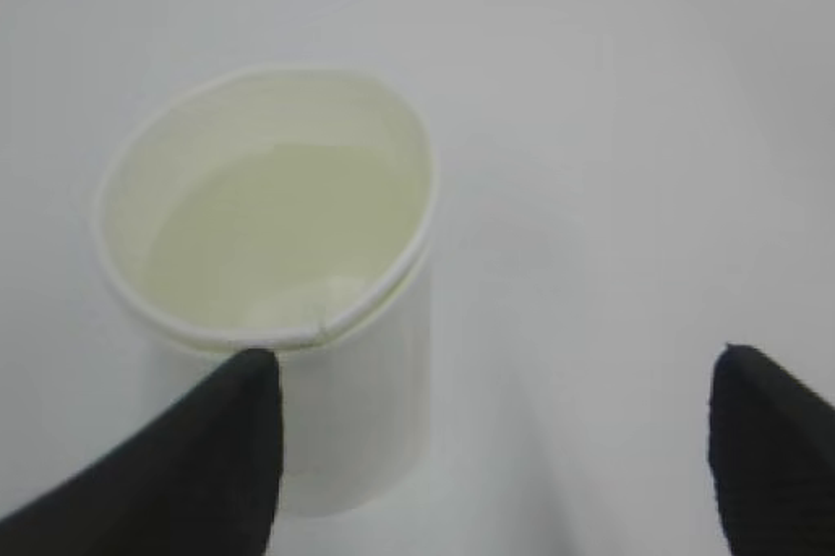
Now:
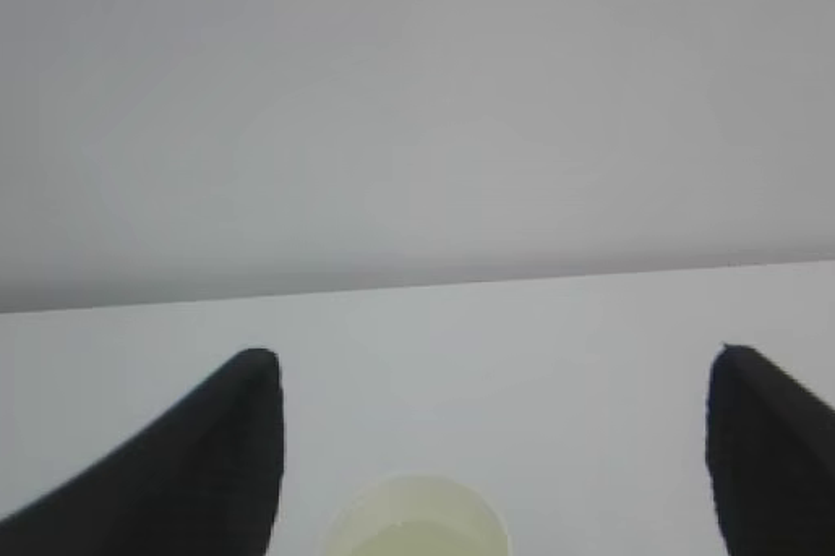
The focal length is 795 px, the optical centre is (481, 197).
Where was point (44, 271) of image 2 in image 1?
out of view
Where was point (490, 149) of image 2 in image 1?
out of view
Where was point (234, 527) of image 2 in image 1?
on the gripper
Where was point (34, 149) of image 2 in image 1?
out of view
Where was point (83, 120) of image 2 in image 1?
out of view
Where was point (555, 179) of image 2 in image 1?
out of view
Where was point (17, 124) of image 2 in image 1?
out of view
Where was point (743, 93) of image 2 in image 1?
out of view
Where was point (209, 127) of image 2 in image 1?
out of view
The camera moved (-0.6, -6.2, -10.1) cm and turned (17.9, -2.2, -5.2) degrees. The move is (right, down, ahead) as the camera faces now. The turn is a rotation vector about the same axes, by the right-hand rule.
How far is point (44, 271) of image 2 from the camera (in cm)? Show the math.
In image 1: out of view, so can't triangulate
Depth ≈ 52.2 cm
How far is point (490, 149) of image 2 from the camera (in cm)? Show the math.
In image 1: out of view, so can't triangulate
Depth ≈ 50.7 cm
